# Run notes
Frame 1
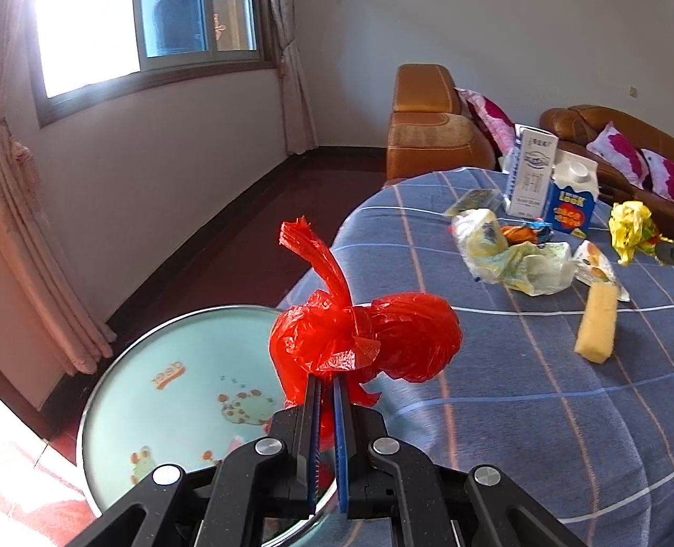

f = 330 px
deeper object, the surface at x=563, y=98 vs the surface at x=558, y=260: The surface at x=563, y=98
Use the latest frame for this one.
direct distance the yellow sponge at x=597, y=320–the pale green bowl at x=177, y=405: 0.407 m
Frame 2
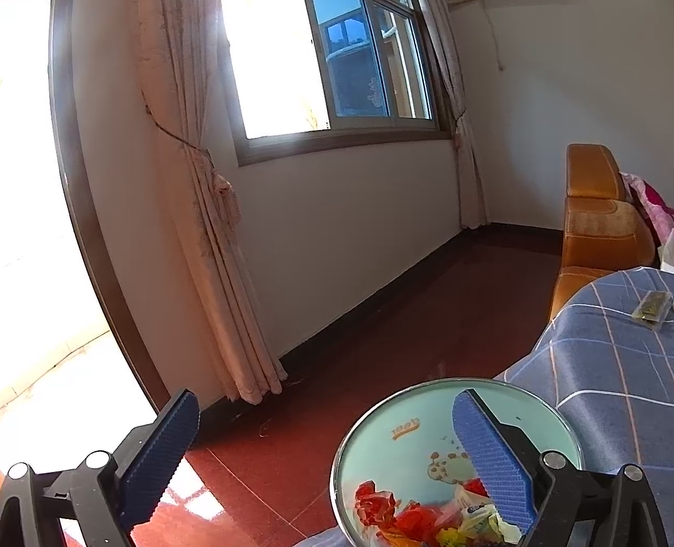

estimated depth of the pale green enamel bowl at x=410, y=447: 0.336 m
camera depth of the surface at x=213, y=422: 1.019 m
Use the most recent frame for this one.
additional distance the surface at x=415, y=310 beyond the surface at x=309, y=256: 0.373 m
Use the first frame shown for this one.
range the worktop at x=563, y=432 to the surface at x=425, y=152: 1.145 m
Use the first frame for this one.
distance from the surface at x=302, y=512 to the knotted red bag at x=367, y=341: 0.068 m
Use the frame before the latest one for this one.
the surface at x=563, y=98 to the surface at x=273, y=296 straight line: 2.716 m
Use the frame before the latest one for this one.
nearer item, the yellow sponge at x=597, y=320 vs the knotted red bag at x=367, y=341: The knotted red bag
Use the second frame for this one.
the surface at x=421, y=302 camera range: 1.790 m
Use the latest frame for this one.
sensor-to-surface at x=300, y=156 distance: 1.240 m
